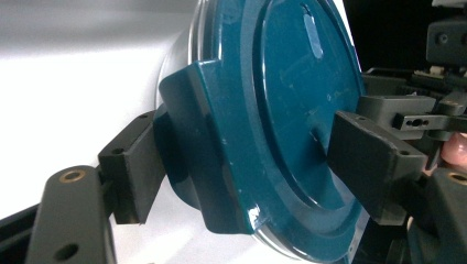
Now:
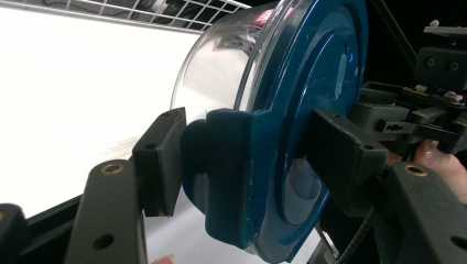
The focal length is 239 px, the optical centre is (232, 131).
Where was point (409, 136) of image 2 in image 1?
moved
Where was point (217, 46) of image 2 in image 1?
out of view
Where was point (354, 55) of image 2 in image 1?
moved
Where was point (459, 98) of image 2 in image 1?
out of view
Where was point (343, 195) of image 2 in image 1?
on the gripper
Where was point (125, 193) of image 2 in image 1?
on the gripper
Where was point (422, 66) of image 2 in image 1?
moved
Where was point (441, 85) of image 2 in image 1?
moved
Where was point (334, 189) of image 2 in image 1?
on the gripper
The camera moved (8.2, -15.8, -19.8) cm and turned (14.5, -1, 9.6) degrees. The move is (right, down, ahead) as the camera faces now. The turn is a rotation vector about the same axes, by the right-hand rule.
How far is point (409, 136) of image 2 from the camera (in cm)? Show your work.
In image 1: it moved, so can't triangulate
Depth by eye ~ 16.6 cm
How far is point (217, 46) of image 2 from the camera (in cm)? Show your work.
In image 1: out of view, so can't triangulate
Depth by eye ~ 13.6 cm
